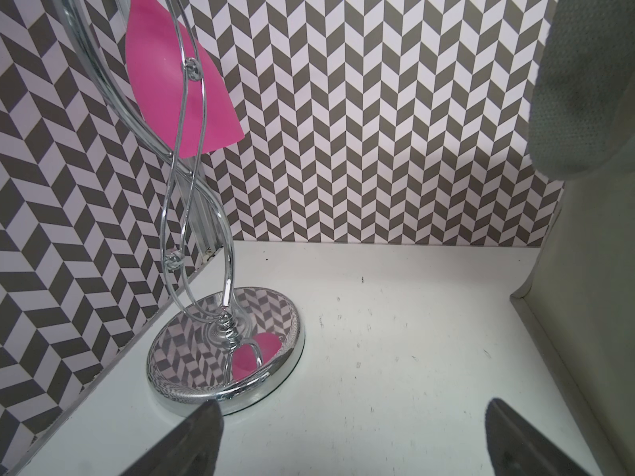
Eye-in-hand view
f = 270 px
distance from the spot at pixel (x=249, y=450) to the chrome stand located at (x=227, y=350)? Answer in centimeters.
9.4 cm.

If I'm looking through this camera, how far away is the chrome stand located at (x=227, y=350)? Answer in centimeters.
28.0 cm.

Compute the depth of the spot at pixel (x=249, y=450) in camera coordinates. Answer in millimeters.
208 mm.

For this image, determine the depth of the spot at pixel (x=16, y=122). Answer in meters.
0.271 m.

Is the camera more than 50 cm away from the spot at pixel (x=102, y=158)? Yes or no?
No.

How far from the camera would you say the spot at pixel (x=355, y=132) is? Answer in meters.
0.441 m.

